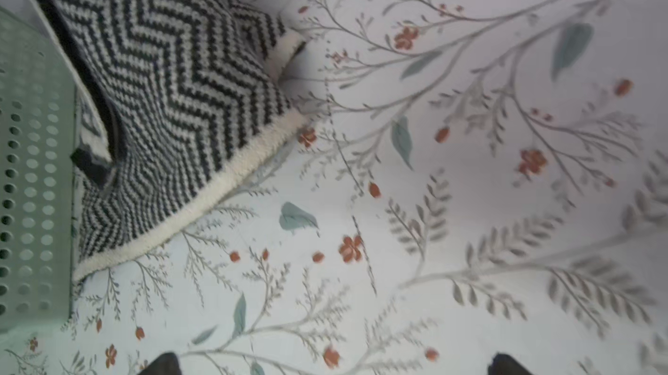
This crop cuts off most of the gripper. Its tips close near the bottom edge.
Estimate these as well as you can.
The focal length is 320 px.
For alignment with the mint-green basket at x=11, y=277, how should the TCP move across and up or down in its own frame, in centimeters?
Go 28.4 centimetres left and 9.5 centimetres down.

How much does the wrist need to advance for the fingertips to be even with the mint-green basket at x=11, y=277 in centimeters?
The mint-green basket is 15.0 centimetres ahead.

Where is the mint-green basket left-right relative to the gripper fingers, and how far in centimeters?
Roughly 28.4 centimetres left for the mint-green basket.

